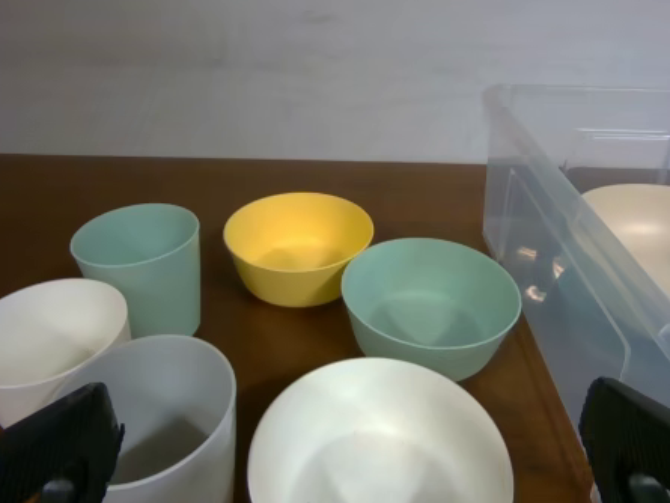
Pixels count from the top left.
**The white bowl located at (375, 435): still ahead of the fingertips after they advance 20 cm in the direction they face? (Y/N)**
N

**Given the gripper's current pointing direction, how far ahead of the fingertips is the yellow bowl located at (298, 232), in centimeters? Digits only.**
33.1

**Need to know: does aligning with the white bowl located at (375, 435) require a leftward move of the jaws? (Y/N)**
N

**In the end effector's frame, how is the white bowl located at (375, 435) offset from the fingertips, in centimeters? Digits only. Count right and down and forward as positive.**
1.2, 15.0, 12.6

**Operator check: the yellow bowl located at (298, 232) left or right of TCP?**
left

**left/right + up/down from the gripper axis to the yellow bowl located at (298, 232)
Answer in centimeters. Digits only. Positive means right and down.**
-5.2, 12.3

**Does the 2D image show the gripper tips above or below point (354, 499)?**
above

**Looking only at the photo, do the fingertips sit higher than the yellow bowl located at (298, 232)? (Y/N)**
N

